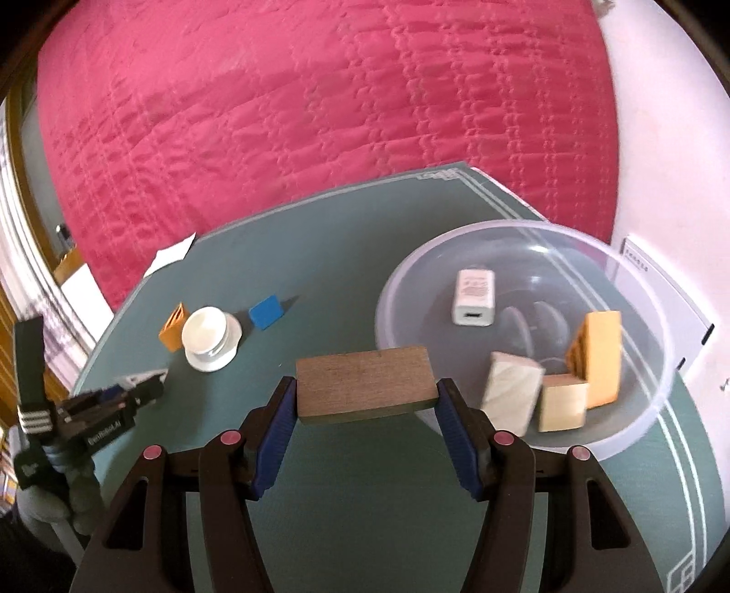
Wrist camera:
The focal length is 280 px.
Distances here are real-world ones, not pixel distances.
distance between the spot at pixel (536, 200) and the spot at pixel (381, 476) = 672 millimetres
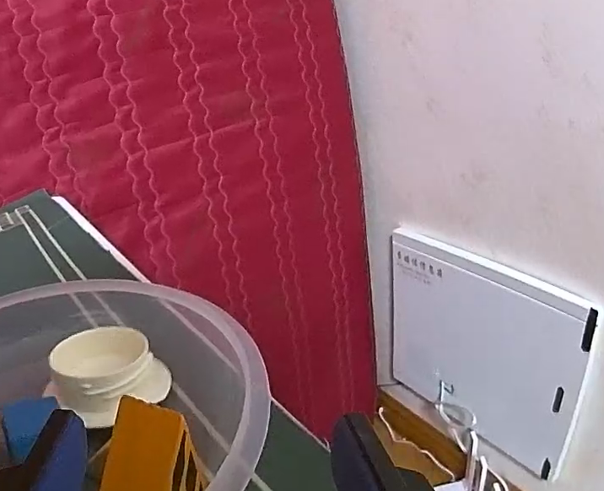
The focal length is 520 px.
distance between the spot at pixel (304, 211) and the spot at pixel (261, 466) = 658 millimetres
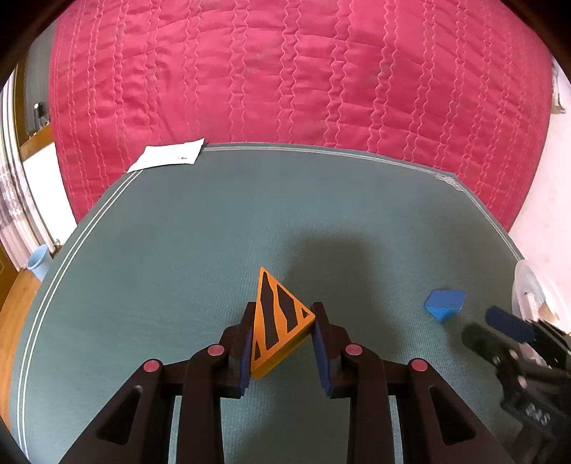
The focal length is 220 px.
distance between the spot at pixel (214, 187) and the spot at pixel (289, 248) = 152 millimetres
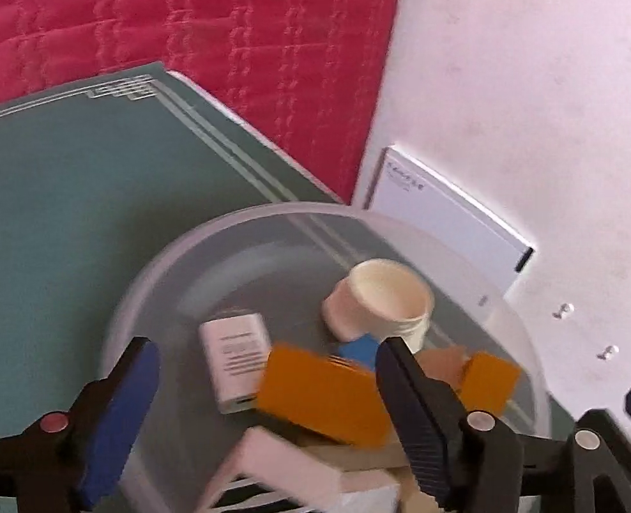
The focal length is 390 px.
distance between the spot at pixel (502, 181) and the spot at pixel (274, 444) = 732 millimetres
